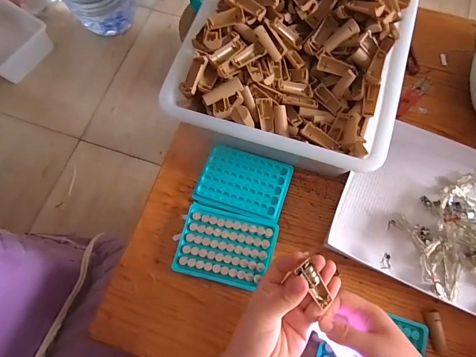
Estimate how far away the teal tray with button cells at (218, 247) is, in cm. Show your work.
Endpoints: (180, 235), (272, 260)
True span ≈ 13.2 cm
Span in the image = sqrt((272 - 180)^2 + (260 - 235)^2) = 95 px
Focal length ≈ 310 px
Distance = focal length * true span / span in the image = 310 * 13.2 / 95 = 43.1 cm
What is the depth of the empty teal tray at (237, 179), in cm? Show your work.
Endpoints: (201, 172), (285, 198)
True span ≈ 13.1 cm
Span in the image = sqrt((285 - 201)^2 + (198 - 172)^2) = 88 px
Distance = focal length * true span / span in the image = 310 * 13.1 / 88 = 46.1 cm
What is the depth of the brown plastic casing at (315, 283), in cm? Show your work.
Endpoints: (301, 263), (327, 307)
True span ≈ 5.1 cm
Span in the image = sqrt((327 - 301)^2 + (307 - 263)^2) = 51 px
Distance = focal length * true span / span in the image = 310 * 5.1 / 51 = 31.0 cm
